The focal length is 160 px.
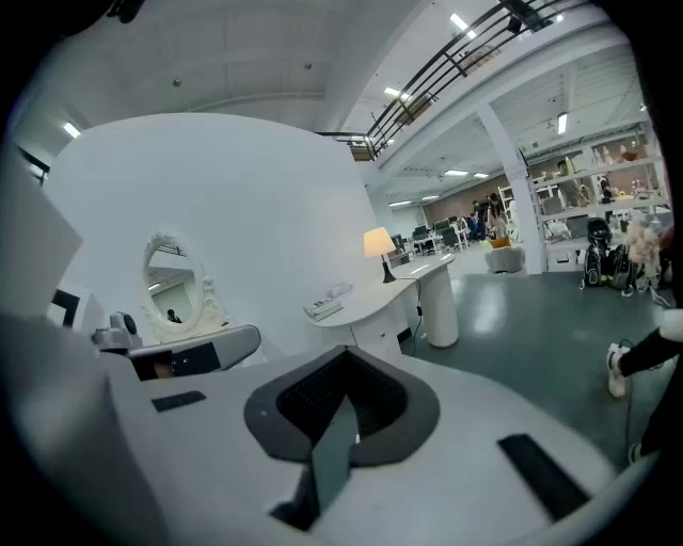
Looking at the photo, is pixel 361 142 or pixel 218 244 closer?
pixel 218 244

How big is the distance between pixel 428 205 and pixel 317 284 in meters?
5.862

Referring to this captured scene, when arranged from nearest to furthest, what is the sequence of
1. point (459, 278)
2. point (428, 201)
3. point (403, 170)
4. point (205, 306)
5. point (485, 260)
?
point (205, 306)
point (459, 278)
point (485, 260)
point (403, 170)
point (428, 201)

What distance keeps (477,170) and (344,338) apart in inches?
245.99

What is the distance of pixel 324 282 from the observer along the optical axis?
123.9cm

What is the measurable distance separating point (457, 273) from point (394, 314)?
2282 mm

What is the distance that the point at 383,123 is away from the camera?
2.921m

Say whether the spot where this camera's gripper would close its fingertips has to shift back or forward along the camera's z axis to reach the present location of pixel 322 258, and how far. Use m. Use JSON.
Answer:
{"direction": "forward", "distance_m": 1.133}

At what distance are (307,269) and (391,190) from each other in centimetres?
458.1

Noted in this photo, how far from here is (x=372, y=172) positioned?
3.260m

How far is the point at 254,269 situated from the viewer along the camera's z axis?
1044mm

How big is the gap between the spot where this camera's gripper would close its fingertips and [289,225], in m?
1.181

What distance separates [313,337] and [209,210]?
4.014 feet

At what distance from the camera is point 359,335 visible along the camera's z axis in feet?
2.533

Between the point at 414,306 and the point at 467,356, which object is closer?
the point at 467,356

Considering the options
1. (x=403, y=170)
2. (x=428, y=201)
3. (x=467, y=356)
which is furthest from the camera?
(x=428, y=201)

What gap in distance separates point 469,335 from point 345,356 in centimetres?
168.8

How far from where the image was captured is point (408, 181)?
409.0cm

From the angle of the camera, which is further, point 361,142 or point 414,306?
point 361,142

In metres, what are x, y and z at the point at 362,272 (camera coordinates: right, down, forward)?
(0.137, 0.022, 1.373)

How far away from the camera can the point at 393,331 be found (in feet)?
2.914

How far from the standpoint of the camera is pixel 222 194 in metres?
0.940

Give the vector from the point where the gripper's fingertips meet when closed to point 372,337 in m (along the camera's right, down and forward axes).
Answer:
(0.142, 0.291, 0.670)

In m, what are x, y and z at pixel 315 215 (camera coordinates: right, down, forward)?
(-0.244, -0.426, 1.222)

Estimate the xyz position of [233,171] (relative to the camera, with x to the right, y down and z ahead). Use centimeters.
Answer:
(-85.5, -74.8, 95.9)

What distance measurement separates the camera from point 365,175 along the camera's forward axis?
3.246 m

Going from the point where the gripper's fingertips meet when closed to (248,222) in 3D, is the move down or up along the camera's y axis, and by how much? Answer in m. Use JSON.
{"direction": "up", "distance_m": 0.394}
